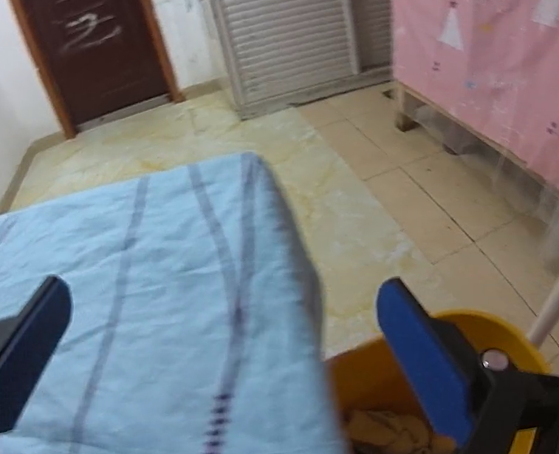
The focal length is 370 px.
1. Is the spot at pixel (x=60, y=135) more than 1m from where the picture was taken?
Yes.
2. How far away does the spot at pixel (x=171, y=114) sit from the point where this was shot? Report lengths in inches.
89.6in.
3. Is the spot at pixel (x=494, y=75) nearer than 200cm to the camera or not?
Yes.
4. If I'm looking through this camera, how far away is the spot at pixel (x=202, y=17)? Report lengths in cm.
190.8cm.
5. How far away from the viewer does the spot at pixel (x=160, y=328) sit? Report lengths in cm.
21.2cm.
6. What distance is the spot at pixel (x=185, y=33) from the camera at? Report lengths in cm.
216.5cm.
